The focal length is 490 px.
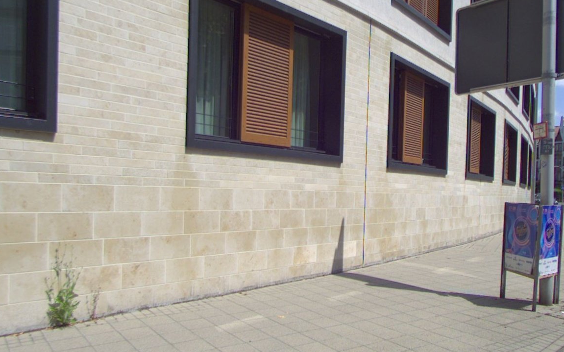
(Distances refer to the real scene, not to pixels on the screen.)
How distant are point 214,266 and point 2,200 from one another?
2.50 m

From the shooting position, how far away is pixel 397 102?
9.96 metres

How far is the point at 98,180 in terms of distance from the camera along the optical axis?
5.05m

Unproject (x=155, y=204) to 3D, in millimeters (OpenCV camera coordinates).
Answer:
(-1412, 317, 5485)

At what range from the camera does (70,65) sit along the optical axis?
15.9 feet

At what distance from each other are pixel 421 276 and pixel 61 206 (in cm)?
524

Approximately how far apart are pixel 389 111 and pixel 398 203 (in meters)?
1.72

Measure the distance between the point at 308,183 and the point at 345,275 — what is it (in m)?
1.52

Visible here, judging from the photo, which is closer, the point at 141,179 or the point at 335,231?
the point at 141,179

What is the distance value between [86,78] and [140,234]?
1651 mm

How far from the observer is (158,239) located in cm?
550

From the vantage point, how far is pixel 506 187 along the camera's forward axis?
16452mm

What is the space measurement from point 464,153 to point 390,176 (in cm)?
414

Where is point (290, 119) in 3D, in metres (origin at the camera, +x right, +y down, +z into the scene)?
(0.13, -0.81, 7.27)

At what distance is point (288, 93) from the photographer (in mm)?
7262

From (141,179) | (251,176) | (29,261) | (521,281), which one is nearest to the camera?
(29,261)

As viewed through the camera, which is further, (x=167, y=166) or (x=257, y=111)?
(x=257, y=111)

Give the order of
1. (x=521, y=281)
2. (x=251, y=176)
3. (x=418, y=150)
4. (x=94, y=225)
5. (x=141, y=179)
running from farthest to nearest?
(x=418, y=150), (x=521, y=281), (x=251, y=176), (x=141, y=179), (x=94, y=225)

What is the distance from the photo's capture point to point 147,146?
5410 millimetres

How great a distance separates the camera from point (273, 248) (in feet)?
22.2

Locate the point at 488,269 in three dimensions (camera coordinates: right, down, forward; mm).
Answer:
(3586, 1571, 8294)

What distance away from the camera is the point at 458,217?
39.4 ft

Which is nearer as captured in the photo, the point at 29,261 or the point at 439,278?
the point at 29,261
